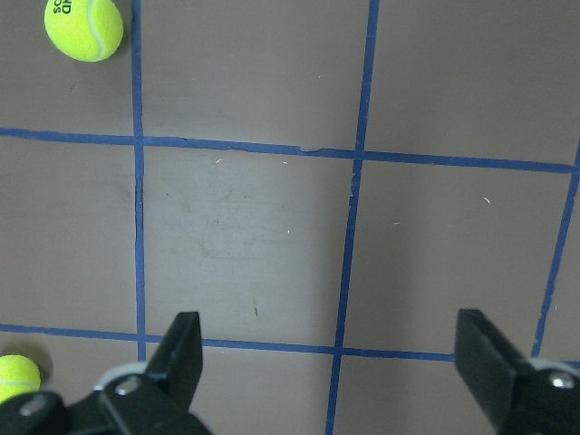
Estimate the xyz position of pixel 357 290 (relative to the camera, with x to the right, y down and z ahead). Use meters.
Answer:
(0.070, 0.087, 0.495)

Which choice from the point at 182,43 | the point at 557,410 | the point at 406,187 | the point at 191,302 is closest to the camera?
the point at 557,410

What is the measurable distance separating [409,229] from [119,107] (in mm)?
342

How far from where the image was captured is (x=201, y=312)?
503 mm

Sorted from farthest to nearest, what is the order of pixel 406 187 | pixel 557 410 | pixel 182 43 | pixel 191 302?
1. pixel 191 302
2. pixel 406 187
3. pixel 182 43
4. pixel 557 410

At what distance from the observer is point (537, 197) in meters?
0.468

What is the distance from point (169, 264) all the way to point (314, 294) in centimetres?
17.2

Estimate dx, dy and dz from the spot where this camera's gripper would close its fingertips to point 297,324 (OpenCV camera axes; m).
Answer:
(-0.011, 0.091, 0.347)

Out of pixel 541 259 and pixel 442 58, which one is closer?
pixel 442 58

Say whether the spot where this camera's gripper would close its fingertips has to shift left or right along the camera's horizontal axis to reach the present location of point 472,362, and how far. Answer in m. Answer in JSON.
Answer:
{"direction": "right", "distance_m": 0.042}

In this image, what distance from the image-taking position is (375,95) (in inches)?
17.47

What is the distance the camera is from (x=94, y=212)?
0.475 m

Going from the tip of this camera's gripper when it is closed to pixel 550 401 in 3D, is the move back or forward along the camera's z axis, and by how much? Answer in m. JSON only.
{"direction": "back", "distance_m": 0.068}

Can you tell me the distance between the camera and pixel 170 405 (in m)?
0.090

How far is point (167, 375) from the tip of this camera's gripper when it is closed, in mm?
67

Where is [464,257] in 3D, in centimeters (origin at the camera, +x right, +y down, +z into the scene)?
(19.1, 4.8, 48.5)

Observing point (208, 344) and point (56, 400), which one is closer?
point (56, 400)

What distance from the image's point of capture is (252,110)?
44.8 centimetres

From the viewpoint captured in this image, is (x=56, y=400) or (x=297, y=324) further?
(x=297, y=324)

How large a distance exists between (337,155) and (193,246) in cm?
19.2

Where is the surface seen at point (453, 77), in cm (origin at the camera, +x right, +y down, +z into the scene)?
(16.2, -14.4, 43.9)

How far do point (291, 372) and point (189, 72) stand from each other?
14.42 inches

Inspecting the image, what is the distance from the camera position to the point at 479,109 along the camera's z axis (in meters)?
0.446

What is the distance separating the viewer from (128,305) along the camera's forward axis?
1.646 feet

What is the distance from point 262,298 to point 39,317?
26.9 centimetres

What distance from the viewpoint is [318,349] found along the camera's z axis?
51.4cm

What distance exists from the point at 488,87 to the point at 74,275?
0.503 m
